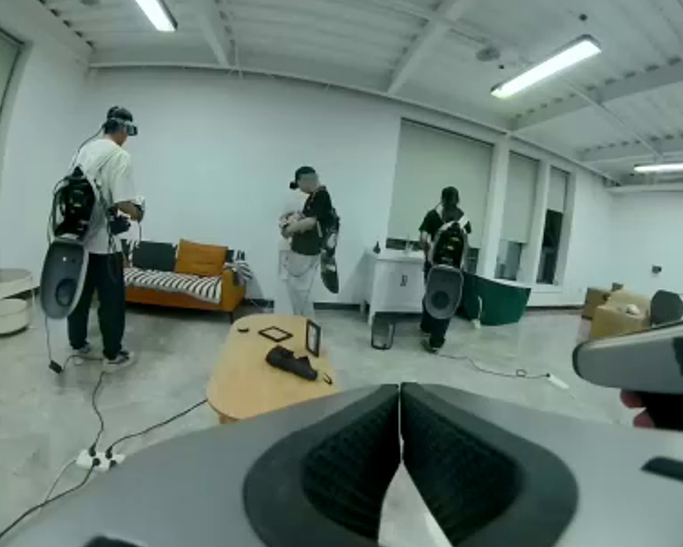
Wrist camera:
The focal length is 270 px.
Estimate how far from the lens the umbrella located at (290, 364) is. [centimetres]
112.5 cm
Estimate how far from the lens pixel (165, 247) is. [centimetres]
285.7 cm
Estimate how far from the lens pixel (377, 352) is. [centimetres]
233.1 cm
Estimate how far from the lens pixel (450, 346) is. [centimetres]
246.0 cm
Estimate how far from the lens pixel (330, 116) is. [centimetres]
297.4 cm
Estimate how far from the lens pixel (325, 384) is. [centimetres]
106.3 cm
